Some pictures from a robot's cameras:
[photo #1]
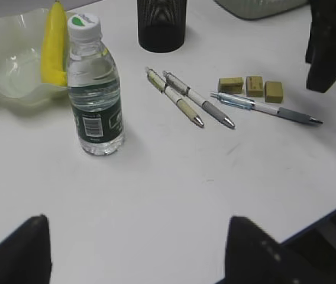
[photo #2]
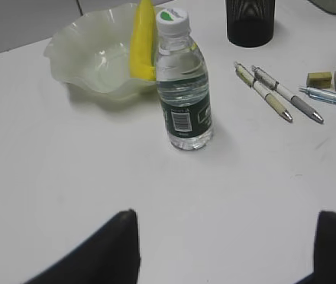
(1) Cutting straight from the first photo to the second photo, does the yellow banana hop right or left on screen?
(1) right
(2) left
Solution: (1)
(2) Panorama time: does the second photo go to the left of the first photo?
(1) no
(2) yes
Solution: (2)
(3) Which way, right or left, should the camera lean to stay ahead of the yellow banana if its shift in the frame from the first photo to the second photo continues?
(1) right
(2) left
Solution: (1)
